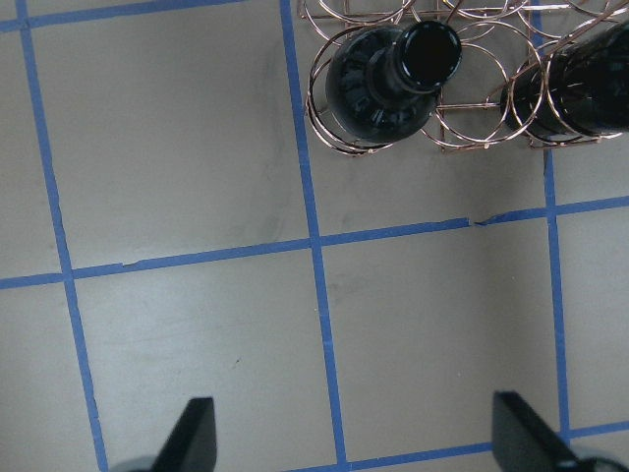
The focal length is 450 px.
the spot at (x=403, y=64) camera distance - 188 mm
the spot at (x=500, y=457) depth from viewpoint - 139 mm
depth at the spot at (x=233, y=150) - 437 mm
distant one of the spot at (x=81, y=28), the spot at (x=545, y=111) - The spot at (x=81, y=28)
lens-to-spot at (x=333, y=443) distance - 472 mm
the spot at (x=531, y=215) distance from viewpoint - 453 mm
